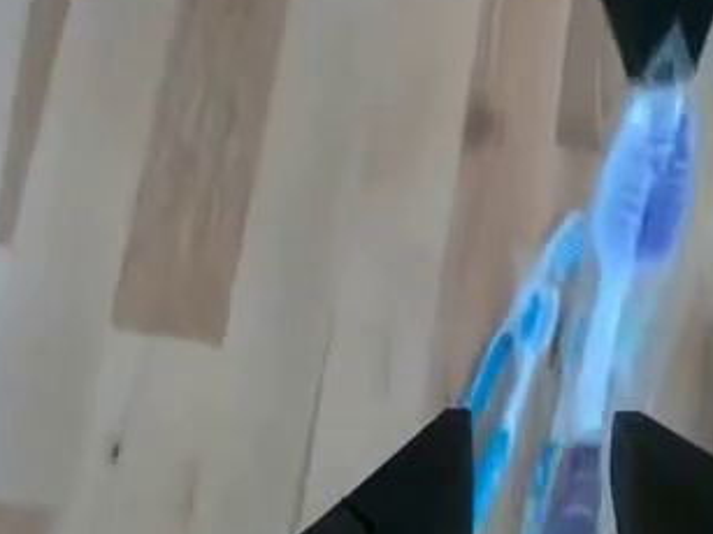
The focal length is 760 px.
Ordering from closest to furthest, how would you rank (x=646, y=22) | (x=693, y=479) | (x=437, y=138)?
1. (x=693, y=479)
2. (x=646, y=22)
3. (x=437, y=138)

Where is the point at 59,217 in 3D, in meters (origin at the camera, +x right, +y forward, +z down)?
(-0.120, 0.333, -0.020)

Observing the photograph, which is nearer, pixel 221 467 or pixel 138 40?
pixel 221 467

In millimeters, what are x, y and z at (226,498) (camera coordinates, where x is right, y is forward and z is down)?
(-52, 314, 95)

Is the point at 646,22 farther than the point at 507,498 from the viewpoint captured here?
No

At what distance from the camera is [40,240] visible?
0.33m

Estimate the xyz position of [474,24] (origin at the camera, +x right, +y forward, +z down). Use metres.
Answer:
(0.057, 0.358, -0.114)

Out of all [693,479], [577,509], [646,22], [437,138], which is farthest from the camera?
[437,138]

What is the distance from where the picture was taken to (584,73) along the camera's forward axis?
1.167 feet

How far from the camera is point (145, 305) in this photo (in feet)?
1.07

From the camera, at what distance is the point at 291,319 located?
329 mm

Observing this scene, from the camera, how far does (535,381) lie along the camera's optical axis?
32.0 cm

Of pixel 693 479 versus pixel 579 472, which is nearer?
pixel 693 479

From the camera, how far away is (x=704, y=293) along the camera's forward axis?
0.34m

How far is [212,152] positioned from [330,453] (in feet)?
0.46

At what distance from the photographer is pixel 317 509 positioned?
314 mm

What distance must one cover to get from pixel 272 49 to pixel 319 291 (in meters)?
0.11

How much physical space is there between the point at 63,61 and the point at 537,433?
25.7 cm

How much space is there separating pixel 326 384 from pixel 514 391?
3.19 inches

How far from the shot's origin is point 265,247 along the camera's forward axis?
0.33m

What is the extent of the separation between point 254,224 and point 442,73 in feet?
0.36

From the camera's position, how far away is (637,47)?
0.12 metres

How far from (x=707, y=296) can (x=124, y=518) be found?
0.896ft
